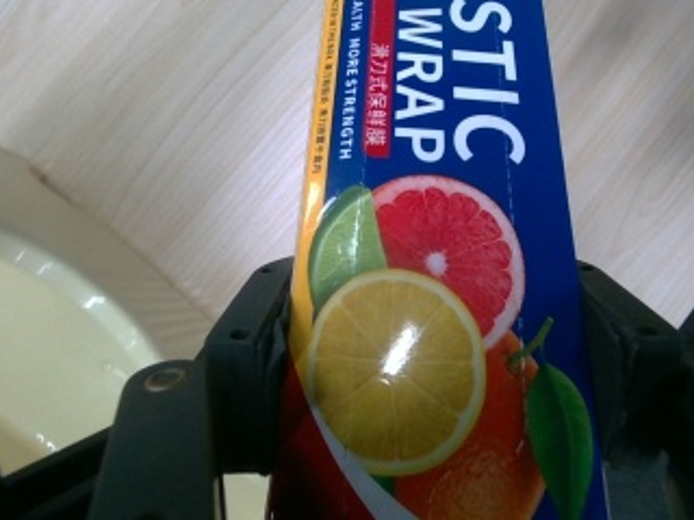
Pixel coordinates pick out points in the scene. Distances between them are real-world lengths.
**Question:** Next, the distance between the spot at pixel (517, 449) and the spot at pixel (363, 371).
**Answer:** ~2.9 cm

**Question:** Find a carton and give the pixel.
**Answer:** (428, 326)

